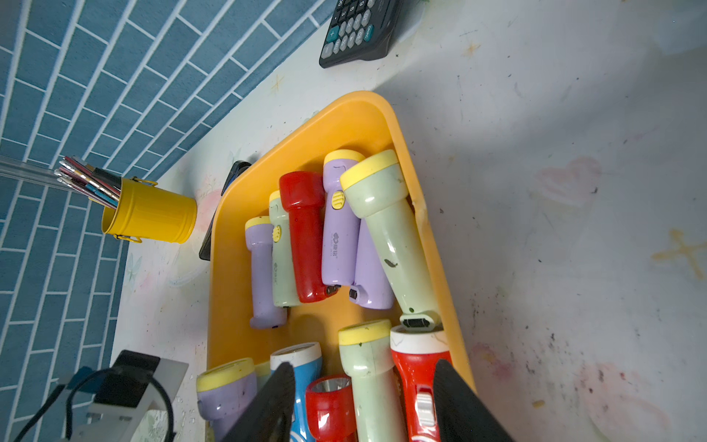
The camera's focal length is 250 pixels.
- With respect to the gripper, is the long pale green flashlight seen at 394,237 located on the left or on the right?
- right
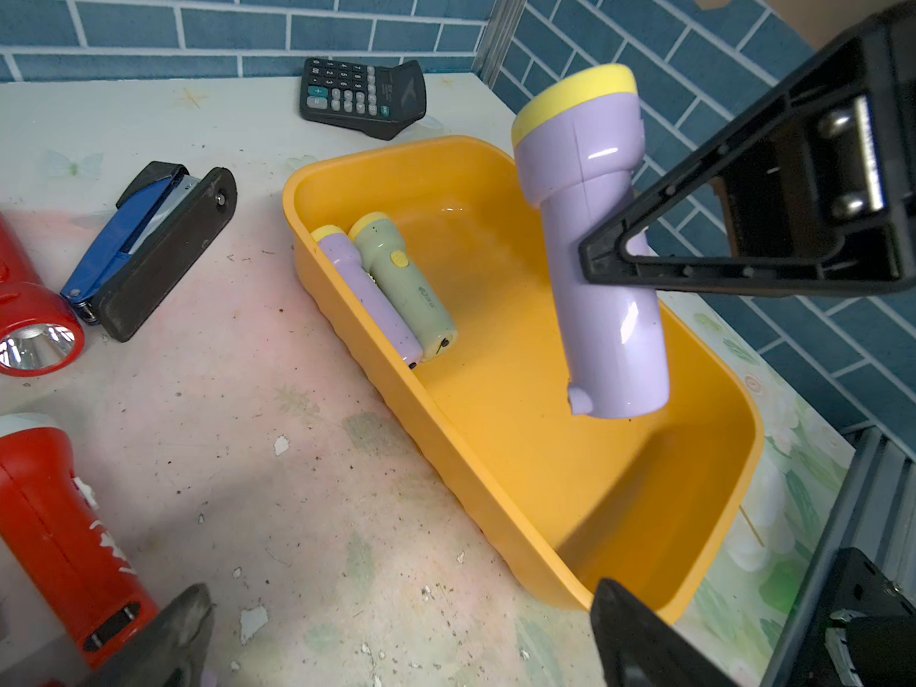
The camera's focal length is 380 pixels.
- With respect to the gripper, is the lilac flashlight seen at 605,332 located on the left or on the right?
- right
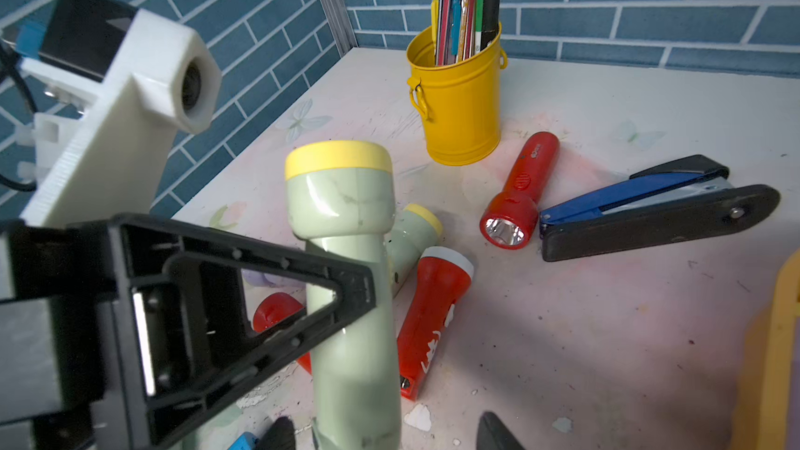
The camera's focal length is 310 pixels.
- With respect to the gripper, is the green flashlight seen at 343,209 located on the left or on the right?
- left
